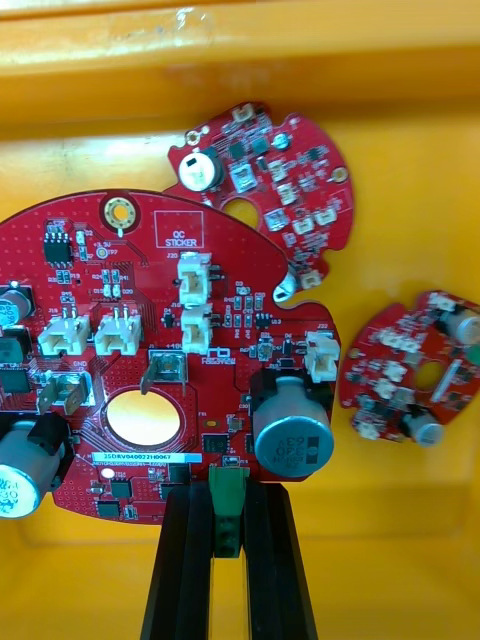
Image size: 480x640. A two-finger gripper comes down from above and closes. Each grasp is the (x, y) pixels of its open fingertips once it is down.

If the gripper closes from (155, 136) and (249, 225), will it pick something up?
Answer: No

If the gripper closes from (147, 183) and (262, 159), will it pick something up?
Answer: Yes

